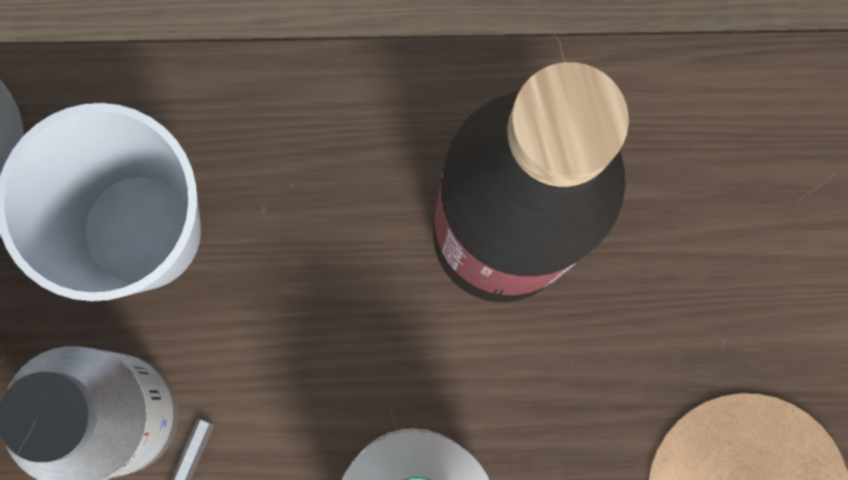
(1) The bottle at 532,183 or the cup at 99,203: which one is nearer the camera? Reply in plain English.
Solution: The bottle, I think.
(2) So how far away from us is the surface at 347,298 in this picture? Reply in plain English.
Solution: The surface at 347,298 sits about 57 cm away.
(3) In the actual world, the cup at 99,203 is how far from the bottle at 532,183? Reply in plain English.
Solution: My estimate is 26 cm.
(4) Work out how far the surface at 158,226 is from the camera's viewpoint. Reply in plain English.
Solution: Close to 57 cm.
